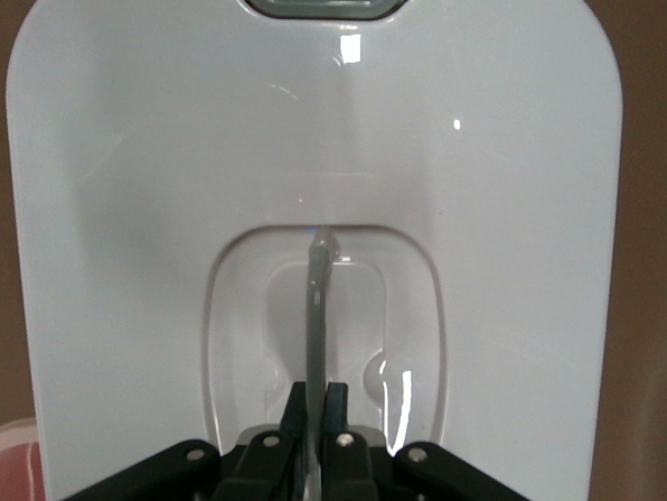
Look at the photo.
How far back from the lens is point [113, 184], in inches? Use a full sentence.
Measured from the camera, point [113, 184] is 6.3 inches away.
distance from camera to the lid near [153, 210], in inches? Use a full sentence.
The lid near [153, 210] sits 6.4 inches from the camera.
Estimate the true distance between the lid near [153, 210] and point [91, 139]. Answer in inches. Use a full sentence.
The real-world distance between the lid near [153, 210] and point [91, 139] is approximately 1.3 inches.
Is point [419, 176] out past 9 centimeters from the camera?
yes
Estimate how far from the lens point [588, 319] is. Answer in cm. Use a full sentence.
Point [588, 319] lies at roughly 16.7 centimeters from the camera.
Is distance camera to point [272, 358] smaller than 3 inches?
no
